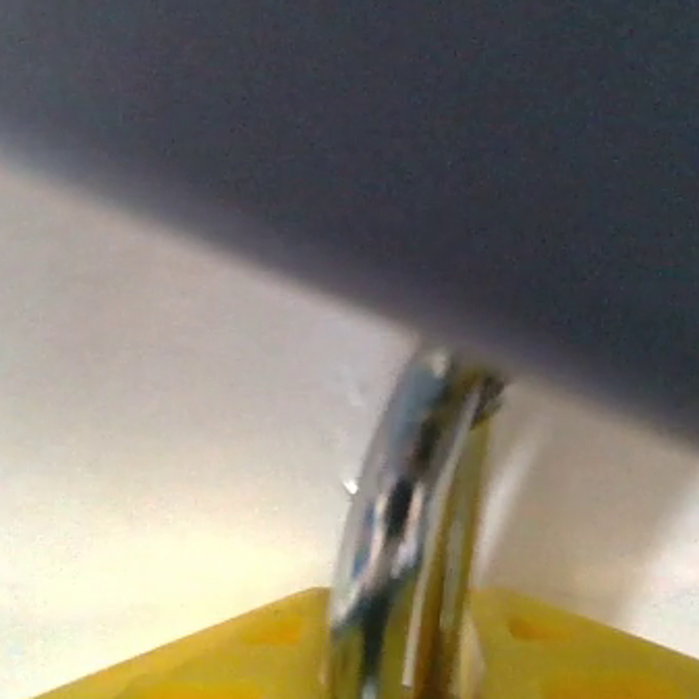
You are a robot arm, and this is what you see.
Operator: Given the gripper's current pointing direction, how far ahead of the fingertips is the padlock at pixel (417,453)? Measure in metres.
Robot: 0.010 m
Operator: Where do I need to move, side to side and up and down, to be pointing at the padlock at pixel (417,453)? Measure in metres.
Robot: right by 0.002 m, up by 0.018 m
